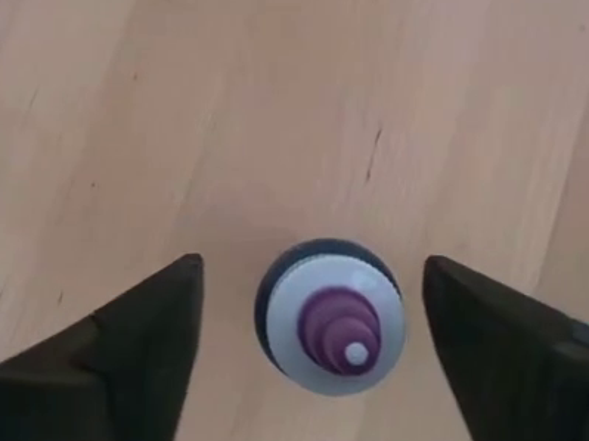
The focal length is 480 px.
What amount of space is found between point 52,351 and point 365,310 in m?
0.051

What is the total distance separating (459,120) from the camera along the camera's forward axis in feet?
0.636

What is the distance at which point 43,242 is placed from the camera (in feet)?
0.613

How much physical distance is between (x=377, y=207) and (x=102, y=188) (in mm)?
110

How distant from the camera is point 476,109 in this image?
19.4 cm

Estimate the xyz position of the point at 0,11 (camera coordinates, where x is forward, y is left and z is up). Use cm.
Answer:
(19.4, 12.6, 9.0)

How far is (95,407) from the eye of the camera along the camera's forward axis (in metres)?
0.060

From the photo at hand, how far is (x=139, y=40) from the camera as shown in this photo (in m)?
0.194

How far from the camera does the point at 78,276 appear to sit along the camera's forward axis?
0.186 m

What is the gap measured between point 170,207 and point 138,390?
12.2 cm

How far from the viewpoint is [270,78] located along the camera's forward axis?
0.194 metres

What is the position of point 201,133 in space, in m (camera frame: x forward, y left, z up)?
(0.191, 0.038, 0.035)

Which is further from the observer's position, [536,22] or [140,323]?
[536,22]

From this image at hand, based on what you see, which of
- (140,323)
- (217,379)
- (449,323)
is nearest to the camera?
(140,323)

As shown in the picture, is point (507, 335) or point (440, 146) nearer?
point (507, 335)

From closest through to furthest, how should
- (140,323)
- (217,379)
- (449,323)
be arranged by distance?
1. (140,323)
2. (449,323)
3. (217,379)

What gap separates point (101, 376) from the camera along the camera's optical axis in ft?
0.199

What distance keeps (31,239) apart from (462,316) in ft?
0.551

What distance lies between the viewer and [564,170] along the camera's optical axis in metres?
0.193

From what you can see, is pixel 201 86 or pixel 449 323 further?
pixel 201 86

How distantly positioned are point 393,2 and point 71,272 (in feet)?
0.559

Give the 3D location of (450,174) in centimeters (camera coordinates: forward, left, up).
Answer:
(19.2, -6.1, 1.8)

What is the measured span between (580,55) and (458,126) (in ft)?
0.189
